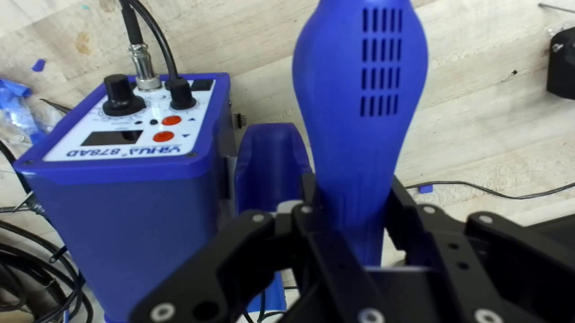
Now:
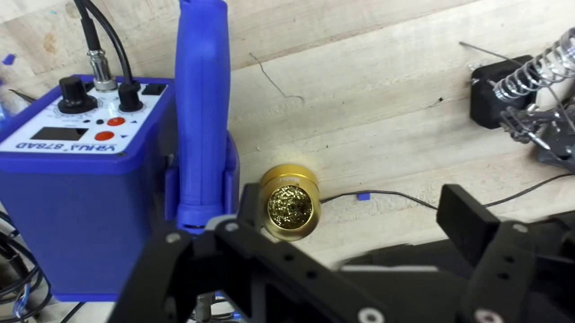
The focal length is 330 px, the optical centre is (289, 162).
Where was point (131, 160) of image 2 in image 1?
[204, 160]
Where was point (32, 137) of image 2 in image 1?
[82, 144]
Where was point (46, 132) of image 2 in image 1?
[96, 137]
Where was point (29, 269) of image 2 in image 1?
[67, 294]
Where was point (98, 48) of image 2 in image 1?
[140, 42]
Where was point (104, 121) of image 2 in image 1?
[158, 121]
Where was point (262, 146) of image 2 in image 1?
hidden
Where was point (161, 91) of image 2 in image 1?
[210, 86]
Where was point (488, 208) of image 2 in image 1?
[562, 191]
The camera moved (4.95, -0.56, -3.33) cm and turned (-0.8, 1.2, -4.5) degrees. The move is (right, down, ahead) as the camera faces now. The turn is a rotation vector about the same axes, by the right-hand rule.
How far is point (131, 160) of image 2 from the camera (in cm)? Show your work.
Same point in image 1: (204, 160)
Lens distortion: small
With the camera's turn undone = (204, 160) rotated by (0.8, -1.2, 4.5) degrees = (197, 148)
Parallax in x = 197 - 131 = 66 px
Pixels from centre = 197 - 289 = -92 px
Depth = (focal length * move right - pixels from centre * move ahead) / parallax = (330 * 4.95 - (-92) * (-3.33)) / 66 = (1633.5 - 306.36) / 66 = 1327.14 / 66 = 20.1 cm
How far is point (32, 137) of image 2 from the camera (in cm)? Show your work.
Same point in image 1: (82, 144)
Lens distortion: small
With the camera's turn undone = (82, 144) rotated by (0.8, -1.2, 4.5) degrees = (74, 122)
Parallax in x = 74 - 32 = 42 px
Pixels from centre = 74 - 289 = -215 px
Depth = (focal length * move right - pixels from centre * move ahead) / parallax = (330 * 4.95 - (-215) * (-3.33)) / 42 = (1633.5 - 715.95) / 42 = 917.55 / 42 = 21.8 cm
